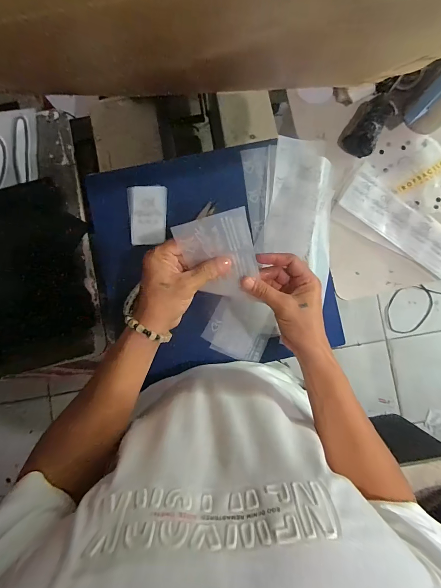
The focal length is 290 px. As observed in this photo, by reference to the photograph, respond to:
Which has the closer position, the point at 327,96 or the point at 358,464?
the point at 358,464

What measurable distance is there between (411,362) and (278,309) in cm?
128.8

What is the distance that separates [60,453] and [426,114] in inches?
33.80

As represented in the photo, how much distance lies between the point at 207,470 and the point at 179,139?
22.02 inches

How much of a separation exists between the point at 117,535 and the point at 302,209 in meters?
0.46

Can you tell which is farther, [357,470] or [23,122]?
[23,122]

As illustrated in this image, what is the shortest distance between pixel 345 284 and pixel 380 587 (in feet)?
1.72

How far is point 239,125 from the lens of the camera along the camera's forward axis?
628 mm

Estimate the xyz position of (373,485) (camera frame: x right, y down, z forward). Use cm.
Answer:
(18.3, 22.5, 34.6)

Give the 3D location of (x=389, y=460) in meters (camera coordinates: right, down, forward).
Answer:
(0.209, 0.203, 0.357)

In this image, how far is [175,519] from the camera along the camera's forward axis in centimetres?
22.2

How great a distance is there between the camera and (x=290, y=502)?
0.754ft

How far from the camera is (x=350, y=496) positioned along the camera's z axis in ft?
0.80

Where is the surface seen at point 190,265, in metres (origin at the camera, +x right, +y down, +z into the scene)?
(-0.037, -0.038, 0.369)

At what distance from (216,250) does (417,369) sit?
1.38 meters

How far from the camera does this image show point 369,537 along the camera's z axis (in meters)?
0.21

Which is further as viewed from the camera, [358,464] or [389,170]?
[389,170]

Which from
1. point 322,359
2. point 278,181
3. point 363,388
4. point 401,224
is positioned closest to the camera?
point 322,359

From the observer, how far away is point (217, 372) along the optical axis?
43.6 centimetres

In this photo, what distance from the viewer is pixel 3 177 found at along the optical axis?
64.1 cm

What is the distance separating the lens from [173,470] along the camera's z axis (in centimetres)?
26.6

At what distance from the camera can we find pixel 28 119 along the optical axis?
0.64m

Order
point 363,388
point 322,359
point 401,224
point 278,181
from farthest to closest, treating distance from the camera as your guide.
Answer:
point 363,388, point 401,224, point 278,181, point 322,359
